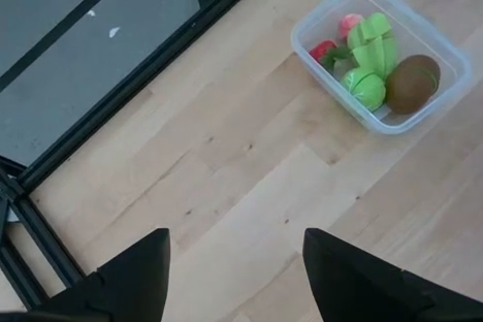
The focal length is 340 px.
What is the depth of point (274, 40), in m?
0.442
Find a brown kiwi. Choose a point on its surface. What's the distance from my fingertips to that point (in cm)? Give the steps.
Where the fingertips would meet: pixel (240, 246), depth: about 11.0 cm
Brown kiwi: pixel (414, 77), depth: about 35.0 cm
Forward = object depth - fingertip depth = 35.0 - 11.0 = 24.0 cm
Right of the fingertips: about 20.7 cm
Down from the fingertips: about -13.5 cm
Total distance = sqrt(forward^2 + right^2 + down^2) = sqrt(24.0^2 + 20.7^2 + (-13.5)^2) = 34.4 cm
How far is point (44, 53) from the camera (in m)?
1.573
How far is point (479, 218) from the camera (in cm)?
35.4
